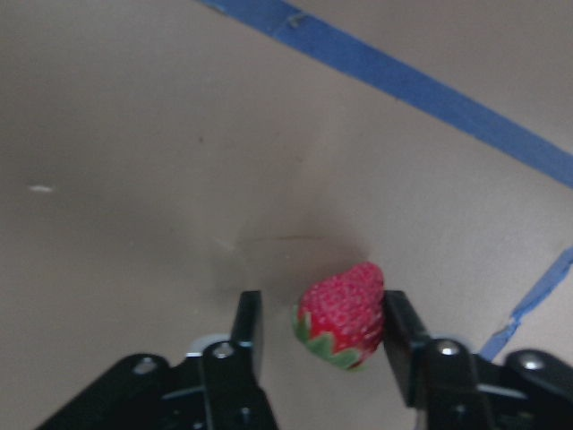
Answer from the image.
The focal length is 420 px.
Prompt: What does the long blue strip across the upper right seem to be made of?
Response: adhesive tape

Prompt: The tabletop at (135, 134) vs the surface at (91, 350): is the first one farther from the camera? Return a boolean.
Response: False

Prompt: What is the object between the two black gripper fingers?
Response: a strawberry

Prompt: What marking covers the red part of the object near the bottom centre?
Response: small pale specks

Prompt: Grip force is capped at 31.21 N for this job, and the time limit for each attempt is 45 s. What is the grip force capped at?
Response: 31.21 N

